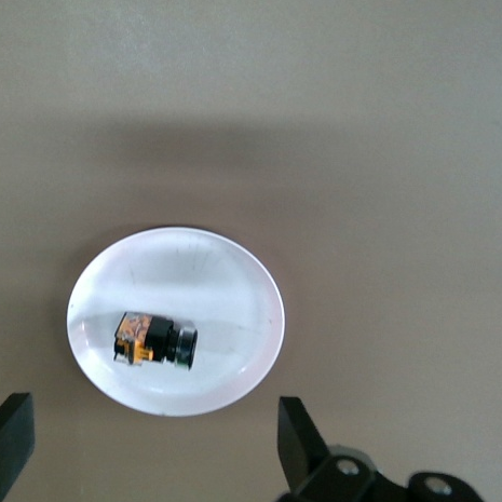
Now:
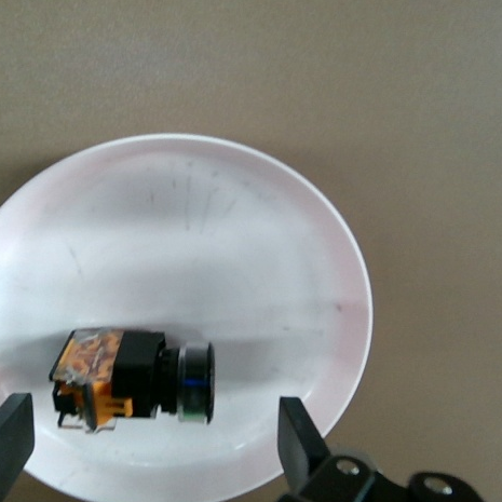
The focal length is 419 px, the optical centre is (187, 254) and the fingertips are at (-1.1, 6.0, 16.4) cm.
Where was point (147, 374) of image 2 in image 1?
[162, 341]
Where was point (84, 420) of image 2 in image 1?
[127, 358]
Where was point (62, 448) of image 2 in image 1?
[109, 373]
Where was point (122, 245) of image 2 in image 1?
[157, 272]
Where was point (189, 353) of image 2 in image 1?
[184, 333]
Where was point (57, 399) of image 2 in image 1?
[116, 346]
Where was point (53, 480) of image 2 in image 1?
[103, 388]
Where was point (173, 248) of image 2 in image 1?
[184, 277]
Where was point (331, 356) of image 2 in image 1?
[263, 346]
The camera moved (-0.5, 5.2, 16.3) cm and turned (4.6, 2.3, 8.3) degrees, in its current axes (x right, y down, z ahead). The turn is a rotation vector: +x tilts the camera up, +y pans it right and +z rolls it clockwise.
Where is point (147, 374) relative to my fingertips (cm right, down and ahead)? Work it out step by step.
Same point in image 1: (162, 341)
Lens distortion: small
Corrected for the turn = (162, 341) rotated by (-4.6, -2.3, -8.3) degrees = (160, 381)
Shift in x = 160 - 147 = 13 px
Pixels from centre = 160 - 187 = -27 px
Depth = (focal length * move right - pixels from centre * move ahead) / shift = (419 * (-0.5) - (-27) * 16.3) / 13 = (-209.5 - (-440.1)) / 13 = 230.6 / 13 = 17.7 cm
Right of the camera = (x - centre x) * depth / focal length = (147 - 187) * 17.7 / 419 = -1.7 cm
Down from the camera = (y - centre y) * depth / focal length = (374 - 254) * 17.7 / 419 = 5.1 cm
Offset = (right, down, depth) - fingertips = (-1.7, 5.1, 17.7) - (-1.1, 6.0, 16.4) = (-0.6, -0.9, 1.3) cm
Between the fingers? maybe
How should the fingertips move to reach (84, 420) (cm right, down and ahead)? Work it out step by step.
Same point in image 1: (127, 358)
Lens distortion: small
Corrected for the turn = (127, 358) rotated by (-4.6, -2.3, -8.3) degrees = (127, 404)
Shift in x = 127 - 84 = 43 px
Pixels from centre = 127 - 187 = -60 px
Depth = (focal length * move right - pixels from centre * move ahead) / shift = (419 * (-0.5) - (-60) * 16.3) / 43 = (-209.5 - (-978)) / 43 = 768.5 / 43 = 17.9 cm
Right of the camera = (x - centre x) * depth / focal length = (84 - 187) * 17.9 / 419 = -4.4 cm
Down from the camera = (y - centre y) * depth / focal length = (420 - 254) * 17.9 / 419 = 7.1 cm
Offset = (right, down, depth) - fingertips = (-4.4, 7.1, 17.9) - (-1.1, 6.0, 16.4) = (-3.3, 1.1, 1.5) cm
Between the fingers? maybe
